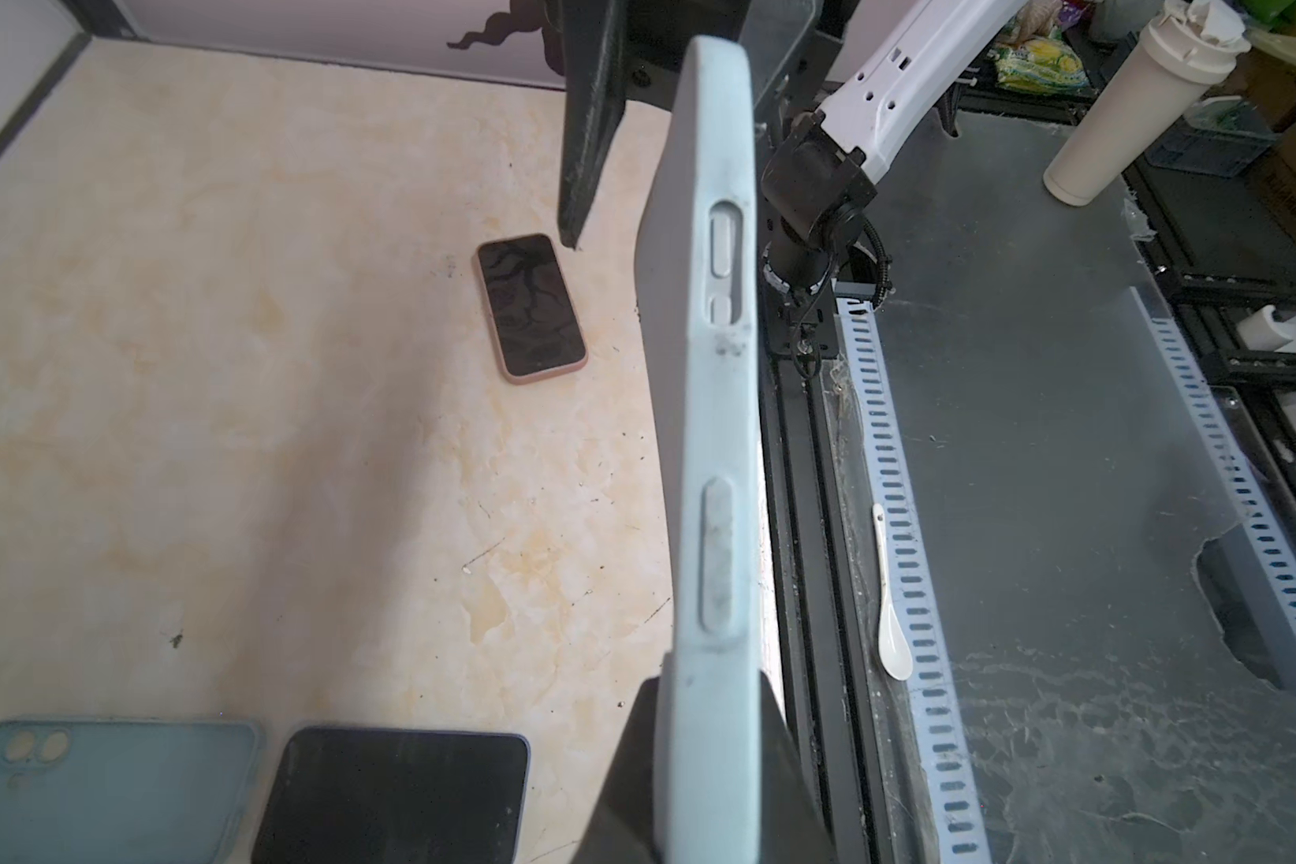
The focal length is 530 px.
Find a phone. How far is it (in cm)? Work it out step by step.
Pixel: (534, 325)
Edges: (490, 318), (568, 296)
Span in the image = √((568 − 490)² + (318 − 296)²) = 81 px
Physical span ≈ 7.2 cm
Depth = focal length × physical span / span in the image = 530 × 7.2 / 81 = 47.1 cm
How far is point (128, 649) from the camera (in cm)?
34.2
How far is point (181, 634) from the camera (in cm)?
34.9
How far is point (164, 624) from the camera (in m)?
0.350
